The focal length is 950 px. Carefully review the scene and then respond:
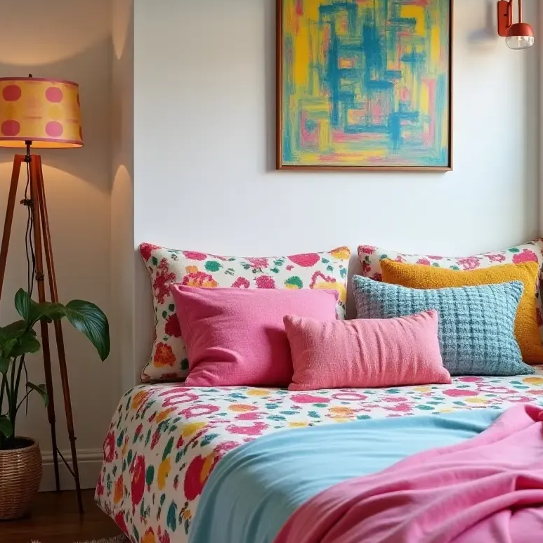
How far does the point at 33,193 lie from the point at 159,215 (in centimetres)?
51

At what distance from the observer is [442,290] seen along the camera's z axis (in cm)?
320

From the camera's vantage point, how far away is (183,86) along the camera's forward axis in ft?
10.9

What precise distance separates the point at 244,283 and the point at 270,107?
0.67 metres

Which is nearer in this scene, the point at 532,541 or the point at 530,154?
the point at 532,541

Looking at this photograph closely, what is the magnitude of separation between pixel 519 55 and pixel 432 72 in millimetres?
395

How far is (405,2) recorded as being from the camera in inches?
137

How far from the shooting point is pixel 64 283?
3.68 metres

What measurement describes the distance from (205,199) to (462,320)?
0.98 meters

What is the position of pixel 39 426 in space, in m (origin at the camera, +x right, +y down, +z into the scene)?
(-0.91, 0.61, 3.69)

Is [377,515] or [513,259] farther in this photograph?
[513,259]

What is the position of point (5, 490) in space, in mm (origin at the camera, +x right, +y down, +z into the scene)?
(-905, 745, 3197)

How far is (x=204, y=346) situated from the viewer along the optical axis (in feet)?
9.69

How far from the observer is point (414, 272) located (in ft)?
10.9

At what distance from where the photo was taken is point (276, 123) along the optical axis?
3389 mm

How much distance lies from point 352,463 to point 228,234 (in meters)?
1.67

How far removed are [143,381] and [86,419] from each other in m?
0.64

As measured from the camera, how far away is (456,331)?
10.2ft

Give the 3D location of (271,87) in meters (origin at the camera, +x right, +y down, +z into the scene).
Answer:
(0.00, -0.66, 3.40)

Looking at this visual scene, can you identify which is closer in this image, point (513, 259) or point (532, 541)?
point (532, 541)

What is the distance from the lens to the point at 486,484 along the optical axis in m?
1.53
